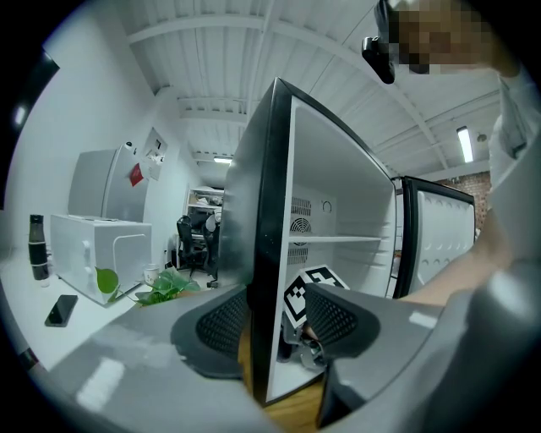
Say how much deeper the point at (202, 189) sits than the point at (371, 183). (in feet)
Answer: About 9 feet
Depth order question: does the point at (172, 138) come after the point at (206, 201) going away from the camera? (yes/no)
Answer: No
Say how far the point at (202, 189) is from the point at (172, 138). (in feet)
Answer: About 6 feet
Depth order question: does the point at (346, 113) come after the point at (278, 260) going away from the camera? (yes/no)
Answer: Yes
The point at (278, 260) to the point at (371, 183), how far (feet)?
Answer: About 1 foot
